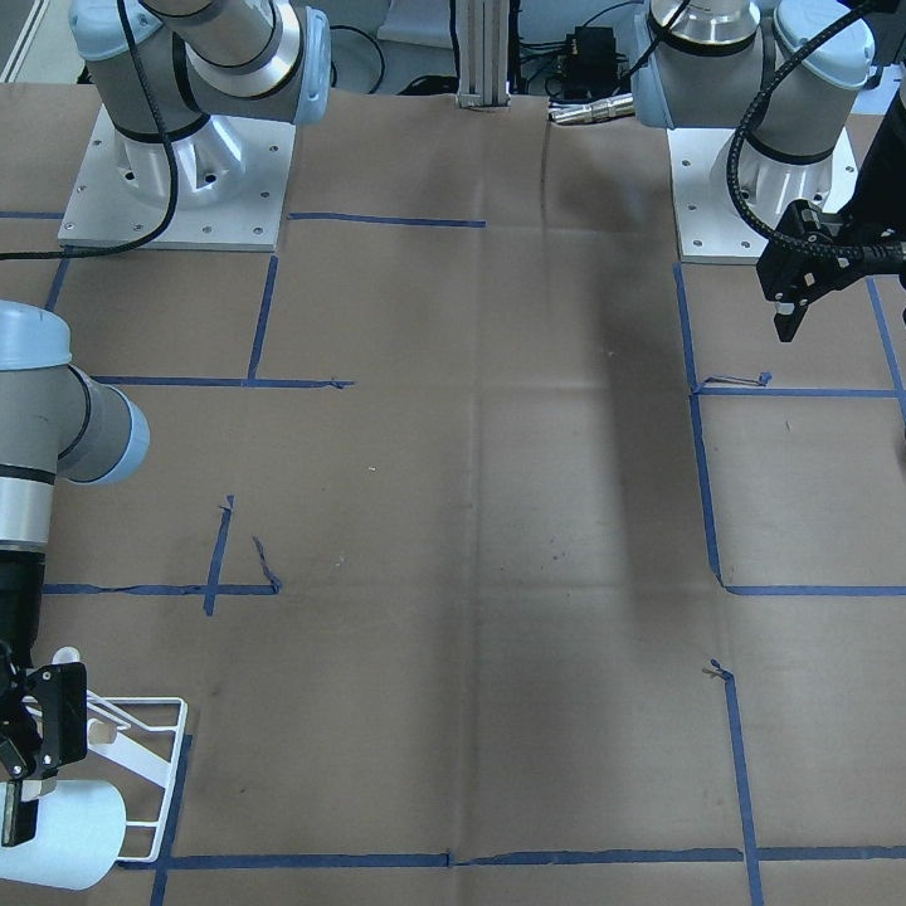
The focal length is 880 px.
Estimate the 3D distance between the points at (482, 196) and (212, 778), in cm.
73.5
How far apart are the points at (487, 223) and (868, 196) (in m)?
0.68
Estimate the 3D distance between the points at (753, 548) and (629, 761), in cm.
25.1
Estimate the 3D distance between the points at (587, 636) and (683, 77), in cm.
58.9
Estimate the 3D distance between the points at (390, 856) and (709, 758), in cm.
28.8
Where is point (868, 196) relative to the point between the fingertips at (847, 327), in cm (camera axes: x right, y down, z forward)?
-2.6, -5.6, -11.1
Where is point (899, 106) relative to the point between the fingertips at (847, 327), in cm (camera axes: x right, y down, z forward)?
-2.4, -9.1, -14.7
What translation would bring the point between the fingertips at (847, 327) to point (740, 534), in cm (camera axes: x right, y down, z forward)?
-0.6, 16.6, 30.1
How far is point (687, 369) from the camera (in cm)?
99.6
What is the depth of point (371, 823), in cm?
74.4
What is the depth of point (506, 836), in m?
0.74
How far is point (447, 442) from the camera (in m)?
0.94
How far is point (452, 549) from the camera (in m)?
0.87
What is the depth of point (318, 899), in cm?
71.6
